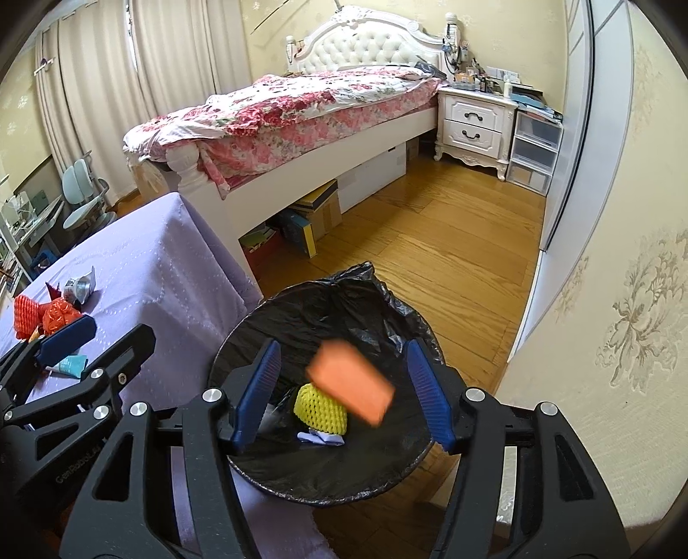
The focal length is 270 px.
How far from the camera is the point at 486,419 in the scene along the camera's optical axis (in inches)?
2.39

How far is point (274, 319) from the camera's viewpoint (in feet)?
1.13

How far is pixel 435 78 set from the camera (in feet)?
4.29

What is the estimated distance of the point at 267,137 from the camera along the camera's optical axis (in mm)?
723

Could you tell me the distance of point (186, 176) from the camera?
577mm

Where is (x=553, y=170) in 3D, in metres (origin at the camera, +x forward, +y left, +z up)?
(1.183, -1.312, 0.672)

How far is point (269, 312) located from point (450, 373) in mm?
291

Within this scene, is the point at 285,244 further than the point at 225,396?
Yes

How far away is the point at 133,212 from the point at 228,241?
0.41m

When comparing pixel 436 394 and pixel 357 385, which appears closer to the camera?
pixel 436 394

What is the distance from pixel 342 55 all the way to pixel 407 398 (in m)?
2.69

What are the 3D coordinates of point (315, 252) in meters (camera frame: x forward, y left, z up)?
(1.102, 0.122, 0.105)

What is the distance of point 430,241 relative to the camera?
1.10 m

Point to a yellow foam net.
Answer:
(320, 411)

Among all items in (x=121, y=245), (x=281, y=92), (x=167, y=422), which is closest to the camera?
(x=167, y=422)

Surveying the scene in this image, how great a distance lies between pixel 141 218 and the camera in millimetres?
307

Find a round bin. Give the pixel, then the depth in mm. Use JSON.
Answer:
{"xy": [258, 469], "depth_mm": 206}

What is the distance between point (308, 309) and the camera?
0.36 meters

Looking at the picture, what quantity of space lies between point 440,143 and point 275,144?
4.301 ft
